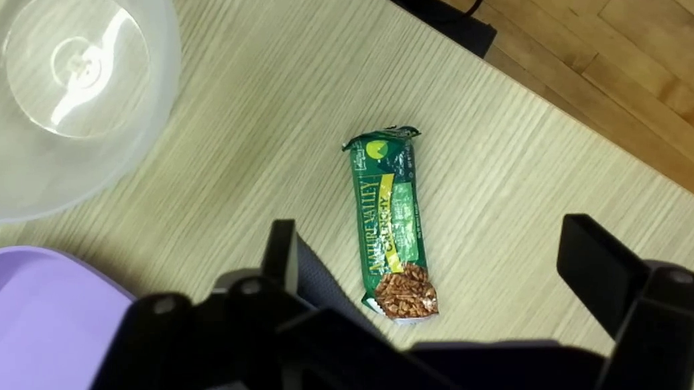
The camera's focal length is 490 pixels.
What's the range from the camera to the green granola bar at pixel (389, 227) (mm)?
The estimated depth of the green granola bar at pixel (389, 227) from the camera is 329mm.

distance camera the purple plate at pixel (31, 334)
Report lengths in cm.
The range from the camera to the purple plate at pixel (31, 334) is 35.9cm.

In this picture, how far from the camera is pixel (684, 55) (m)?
Looking through the camera, pixel (684, 55) is about 1.025m away.

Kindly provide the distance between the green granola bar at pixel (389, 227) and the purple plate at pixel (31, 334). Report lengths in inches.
Taking depth into account, the green granola bar at pixel (389, 227) and the purple plate at pixel (31, 334) are 10.8in apart.

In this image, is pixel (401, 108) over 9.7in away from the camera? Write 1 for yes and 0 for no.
1

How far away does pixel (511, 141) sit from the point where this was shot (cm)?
From the lens, pixel (511, 141) is about 34.4cm away.

